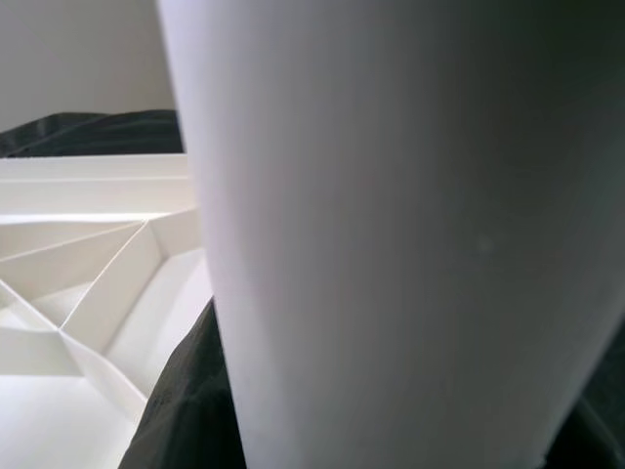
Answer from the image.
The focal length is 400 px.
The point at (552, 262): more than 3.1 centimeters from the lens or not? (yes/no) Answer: Yes
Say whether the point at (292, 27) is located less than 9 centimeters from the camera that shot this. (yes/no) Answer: Yes
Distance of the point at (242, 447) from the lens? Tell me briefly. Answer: About 6.6 centimeters from the camera.
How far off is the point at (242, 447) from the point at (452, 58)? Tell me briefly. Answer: Somewhere around 6.5 centimeters.
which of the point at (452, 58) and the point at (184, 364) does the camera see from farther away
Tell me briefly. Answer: The point at (184, 364) is more distant.
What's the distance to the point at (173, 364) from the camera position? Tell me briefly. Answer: Its depth is about 6.7 centimeters.
